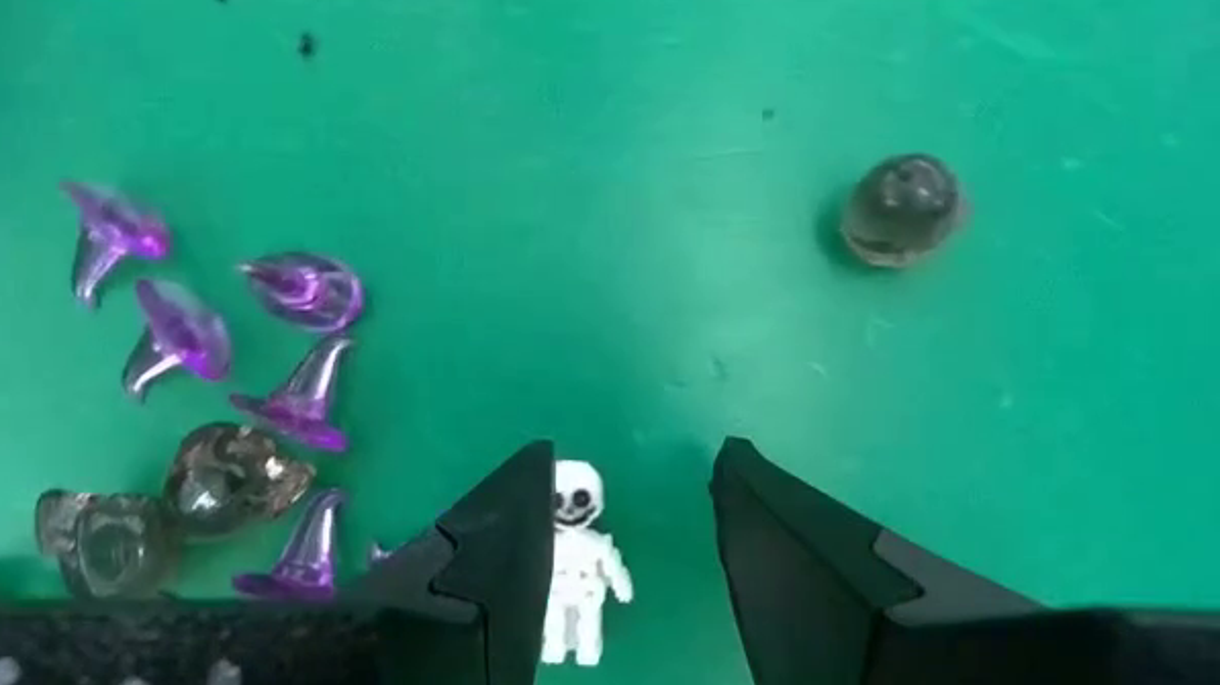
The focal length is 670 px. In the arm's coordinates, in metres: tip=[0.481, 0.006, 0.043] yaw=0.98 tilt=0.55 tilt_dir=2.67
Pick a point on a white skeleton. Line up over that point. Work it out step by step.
White skeleton: at (577, 559)
Where the gripper would land: (628, 470)
Error right in the image ≈ -0.009 m
Error up in the image ≈ -0.016 m
Image right, in the arm's axes = (cos(yaw), sin(yaw)) = (cos(0.98), sin(0.98)) = (0.557, 0.830)
Image up, in the arm's axes = (-sin(yaw), cos(yaw)) = (-0.830, 0.557)
Move = error right × image right + error up × image up = -0.009 × (0.557, 0.830) + (-0.016) × (-0.830, 0.557) = (0.008, -0.016) m
Target = tip + move = (0.481, 0.006) + (0.008, -0.016) = (0.489, -0.010) m
Length of the move = √(0.008² + (-0.016)²) = 0.018 m
Lined up before moving (within 0.02 m)? 0.018 < 0.02, so yes
